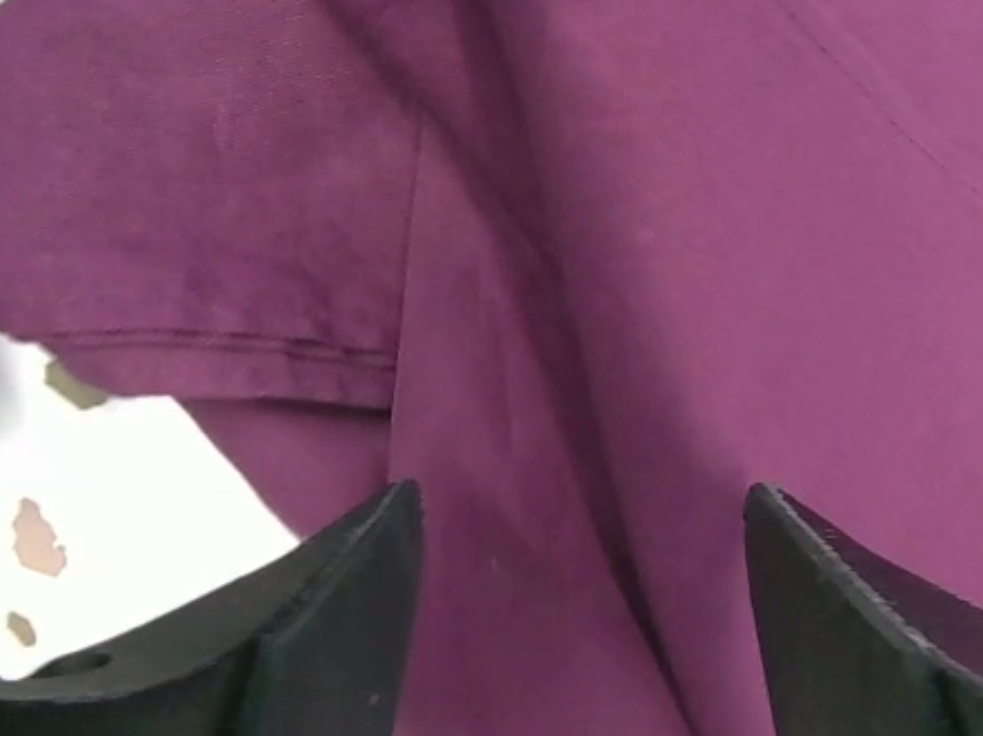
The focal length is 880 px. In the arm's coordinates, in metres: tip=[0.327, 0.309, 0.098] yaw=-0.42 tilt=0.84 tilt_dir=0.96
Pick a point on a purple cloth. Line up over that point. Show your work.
Purple cloth: pixel (588, 194)
Where the gripper would land: (548, 475)
Offset right in the picture ≈ 0.005 m
Offset up in the picture ≈ 0.056 m
Picture right, in the arm's axes = (cos(yaw), sin(yaw)) = (cos(-0.42), sin(-0.42)) = (0.913, -0.408)
Picture up, in the arm's axes = (-sin(yaw), cos(yaw)) = (0.408, 0.913)
Move = offset right × picture right + offset up × picture up = 0.005 × (0.913, -0.408) + 0.056 × (0.408, 0.913) = (0.027, 0.049) m
Goal = tip + move = (0.327, 0.309) + (0.027, 0.049) = (0.354, 0.358) m
Length of the move = √(0.027² + 0.049²) = 0.056 m
Lined up before the move (within 0.02 m)? 0.056 ≥ 0.02, so no
